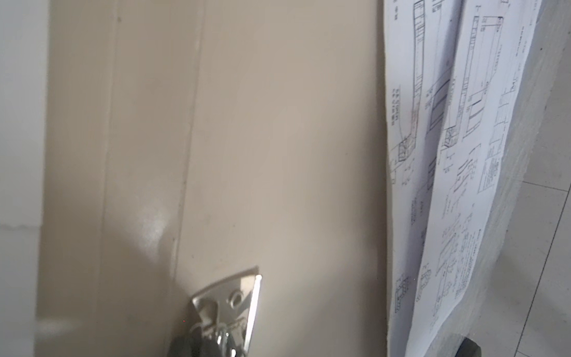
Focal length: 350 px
(1) Can you tell how far point (245, 296) is from the camera? No need to be exact. Spell it out.
Solution: Twelve centimetres.
(2) Tell me if point (532, 343) is nearer to the camera than 40 centimetres.
Solution: No.
(3) how far away is point (279, 63) from the camera in this shot
No need to be exact. Spell it out.
Solution: Ten centimetres.
(4) Between point (316, 215) and point (211, 50), how far is it? No need to be exact. Spell it out.
Solution: Eight centimetres.
(5) Quick sanity check: point (211, 50) more than 10 centimetres out from the camera?
Solution: No.
(6) Between point (567, 4) and point (100, 200), which is at greater depth?
Solution: Point (567, 4).
(7) Camera distance of point (316, 215)? No need to be exact. Spell it out.
Solution: Fourteen centimetres.
(8) Q: distance between point (532, 343) and point (100, 200)? No need to be exact. Spell it out.
Solution: Seventy-five centimetres.
